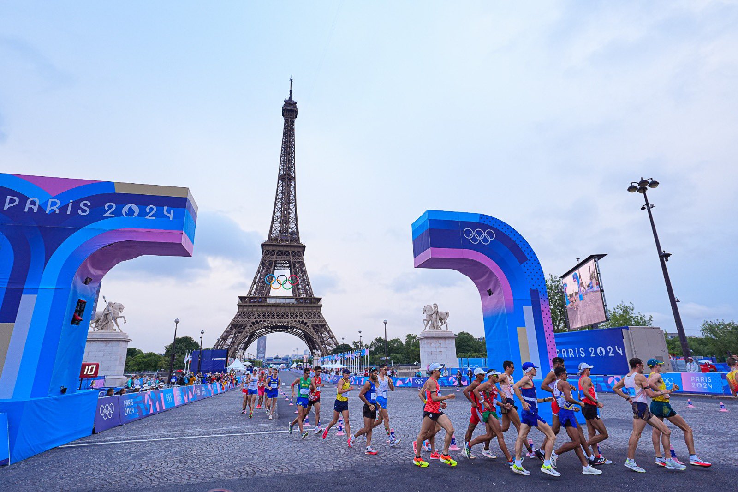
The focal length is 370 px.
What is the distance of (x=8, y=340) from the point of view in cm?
837

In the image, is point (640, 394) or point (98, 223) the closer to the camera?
point (640, 394)

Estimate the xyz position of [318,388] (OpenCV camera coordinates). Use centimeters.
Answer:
(-139, 389, 1010)

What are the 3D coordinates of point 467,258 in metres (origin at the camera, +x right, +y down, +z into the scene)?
(3.08, 0.38, 11.66)

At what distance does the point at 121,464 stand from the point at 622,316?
54.7 m

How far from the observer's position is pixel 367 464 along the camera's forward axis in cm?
662

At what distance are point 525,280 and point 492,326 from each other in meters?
1.82

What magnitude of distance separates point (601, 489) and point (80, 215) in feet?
41.1

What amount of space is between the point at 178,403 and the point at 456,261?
1565 cm

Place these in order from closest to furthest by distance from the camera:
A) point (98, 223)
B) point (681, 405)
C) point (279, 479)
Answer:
point (279, 479) < point (98, 223) < point (681, 405)

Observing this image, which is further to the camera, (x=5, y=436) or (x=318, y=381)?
(x=318, y=381)

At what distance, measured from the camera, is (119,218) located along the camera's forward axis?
399 inches

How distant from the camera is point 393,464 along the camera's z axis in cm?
662

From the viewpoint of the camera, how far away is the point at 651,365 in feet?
21.8

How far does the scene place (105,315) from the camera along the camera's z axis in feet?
79.4

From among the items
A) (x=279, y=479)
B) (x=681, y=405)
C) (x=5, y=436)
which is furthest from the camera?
(x=681, y=405)

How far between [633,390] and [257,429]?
9.45 m

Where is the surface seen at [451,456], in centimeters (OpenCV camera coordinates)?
(160, 408, 720)

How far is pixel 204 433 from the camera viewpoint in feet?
33.6

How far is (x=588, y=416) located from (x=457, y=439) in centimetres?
311

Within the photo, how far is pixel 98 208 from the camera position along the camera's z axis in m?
10.0

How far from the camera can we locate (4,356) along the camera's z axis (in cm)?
826
